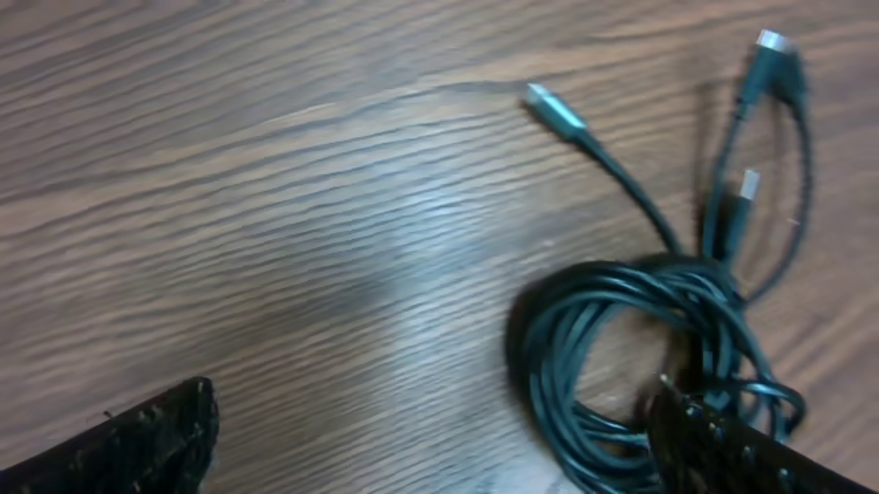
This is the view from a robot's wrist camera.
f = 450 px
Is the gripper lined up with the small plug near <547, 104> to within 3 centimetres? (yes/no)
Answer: no
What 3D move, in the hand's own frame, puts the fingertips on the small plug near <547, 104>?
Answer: right by 4.7 centimetres, up by 4.3 centimetres and forward by 13.0 centimetres
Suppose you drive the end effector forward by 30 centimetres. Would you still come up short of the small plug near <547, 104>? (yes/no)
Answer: no
